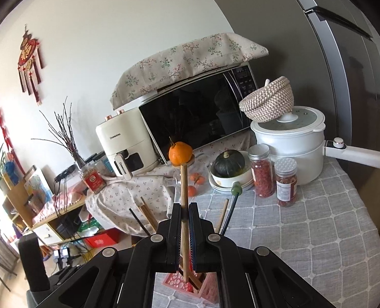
| Distance (the surface at x=276, y=202, the holder at x=197, y=285) (cm) | 29.6 |
| straight-line distance the surface at x=74, y=196 to the surface at x=289, y=188 (cm) | 102.6 |
| sensor-to-surface at x=237, y=73 distance (cm) | 50.9 |
| the surface at x=149, y=195 vs the holder at x=197, y=285 farther | surface at x=149, y=195 |
| estimated depth of the surface at x=276, y=202 (cm) | 36.8 |
| Euclidean distance the surface at x=292, y=220 to the surface at x=149, y=195 (cm) | 54.8 |
